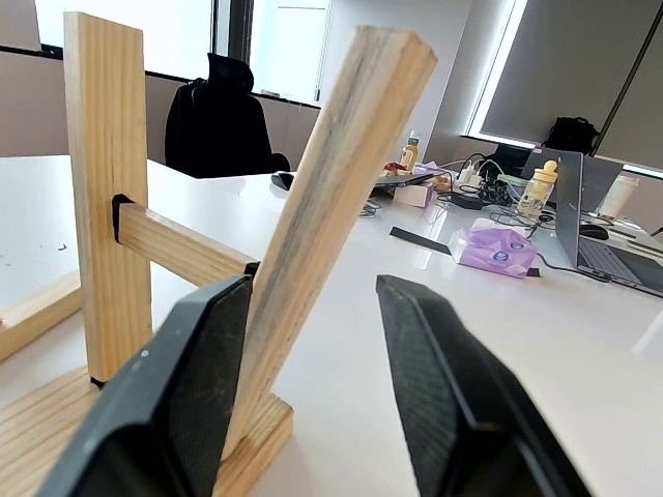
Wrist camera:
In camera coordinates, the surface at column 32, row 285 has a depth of 319 mm.
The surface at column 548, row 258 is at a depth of 706 mm.
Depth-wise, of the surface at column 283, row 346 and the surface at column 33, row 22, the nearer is the surface at column 283, row 346.
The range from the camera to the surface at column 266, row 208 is 676 mm.
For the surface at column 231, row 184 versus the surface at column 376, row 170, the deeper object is the surface at column 231, row 184.
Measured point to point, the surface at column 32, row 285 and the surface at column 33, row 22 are 1337 mm apart.
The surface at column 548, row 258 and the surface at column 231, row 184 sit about 758 mm from each other.
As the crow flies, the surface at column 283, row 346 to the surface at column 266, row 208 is 557 mm.
